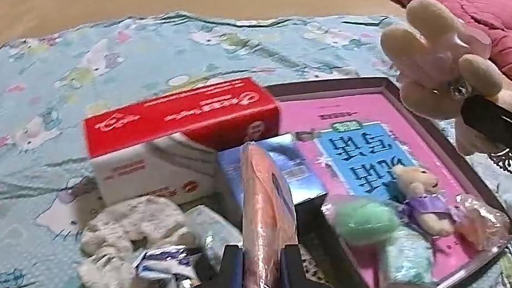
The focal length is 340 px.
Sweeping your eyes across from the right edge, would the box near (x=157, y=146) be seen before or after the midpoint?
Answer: after
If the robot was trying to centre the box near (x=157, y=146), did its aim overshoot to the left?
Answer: no
